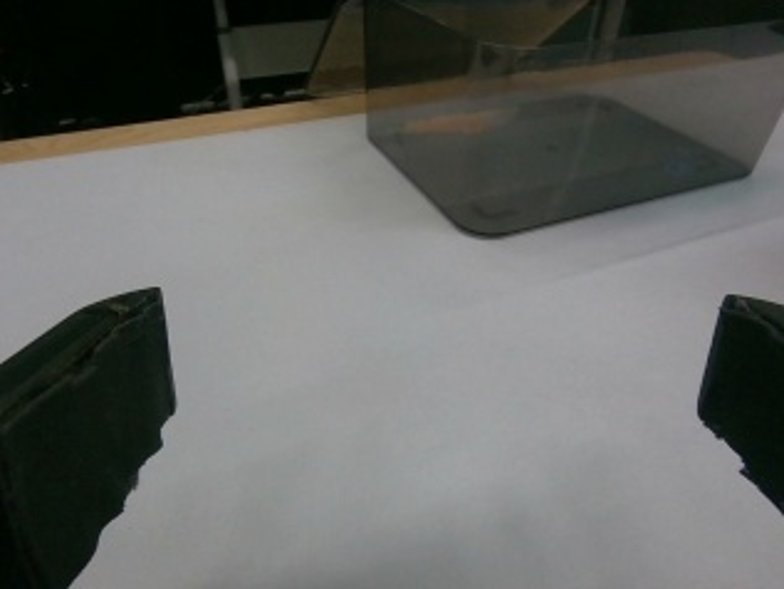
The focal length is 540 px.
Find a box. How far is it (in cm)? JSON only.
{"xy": [565, 107], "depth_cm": 25.7}
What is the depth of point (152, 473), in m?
0.181
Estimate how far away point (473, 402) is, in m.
0.206
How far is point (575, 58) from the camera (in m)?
0.242
